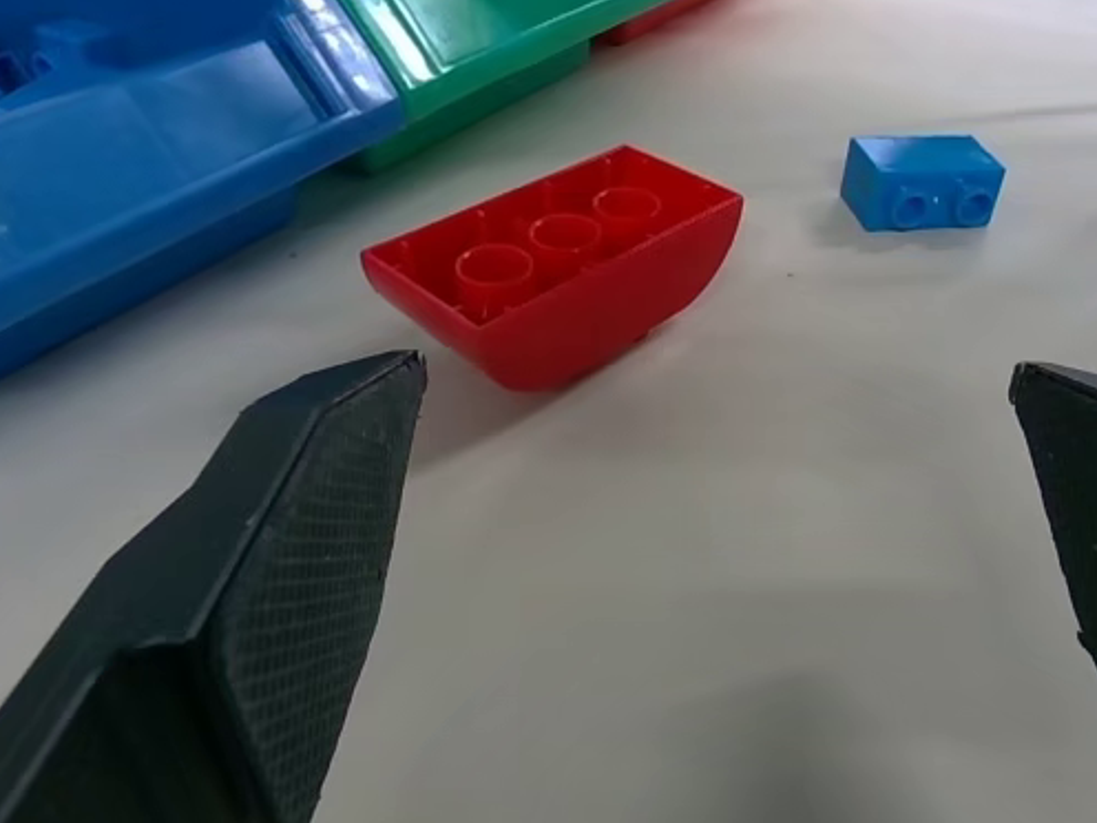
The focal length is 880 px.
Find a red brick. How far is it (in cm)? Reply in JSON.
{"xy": [558, 262], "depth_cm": 15.4}
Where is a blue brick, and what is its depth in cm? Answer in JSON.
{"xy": [925, 182], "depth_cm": 20.4}
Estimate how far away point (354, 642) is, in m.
0.078
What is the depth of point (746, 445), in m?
0.149
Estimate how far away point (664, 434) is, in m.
0.152
